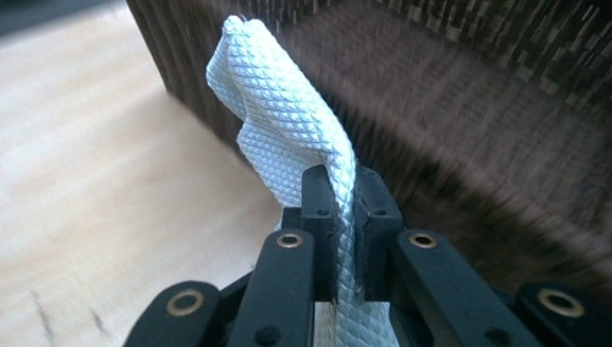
The surface at (303, 253) is how far from the camera?
Options: 0.11 meters | 0.07 meters | 0.02 meters | 0.04 meters
Answer: 0.07 meters
If you measured from the camera, would the basket wall at (468, 109) or the cloth at (289, 122) be closer?
Options: the cloth | the basket wall
Answer: the cloth
The surface at (215, 185): more than 0.4 meters from the lens or not?
Options: No | Yes
Answer: No
How far away from the viewer does the surface at (350, 298) sit?
Options: 0.04 meters | 0.19 meters | 0.09 meters
Answer: 0.09 meters
Judging by depth only, is the surface at (16, 262) nearer to the viewer than the surface at (264, 54)?
Options: Yes | No
Answer: No
From the camera's point of view, which is nearer: the surface at (332, 252) or the surface at (368, 156)?
Options: the surface at (332, 252) | the surface at (368, 156)
Answer: the surface at (332, 252)
